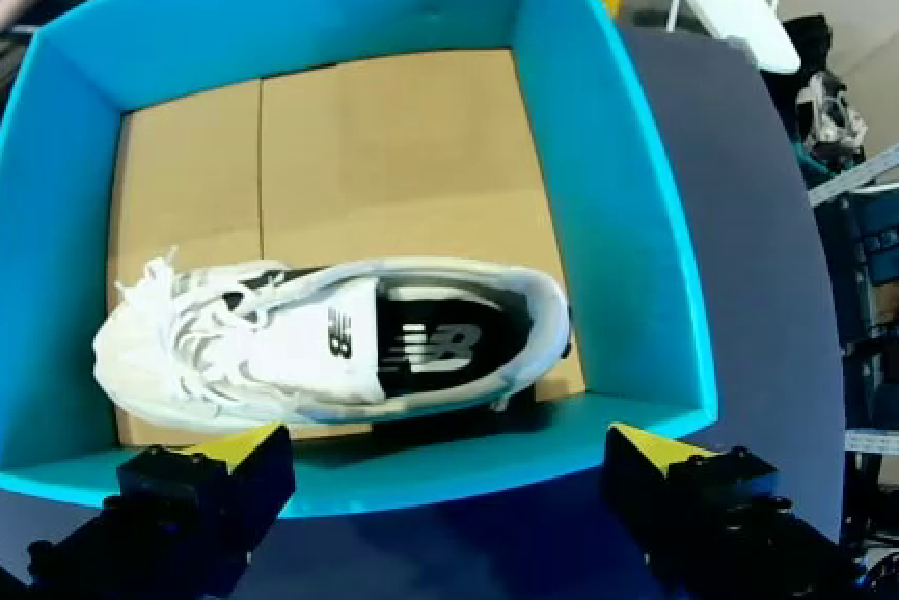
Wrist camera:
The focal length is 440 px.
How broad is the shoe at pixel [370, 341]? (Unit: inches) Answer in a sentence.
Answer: The real-world width of the shoe at pixel [370, 341] is close to 2.7 in.
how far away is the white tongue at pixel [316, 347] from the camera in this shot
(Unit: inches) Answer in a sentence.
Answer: By my estimate, the white tongue at pixel [316, 347] is 7.1 in from the camera.
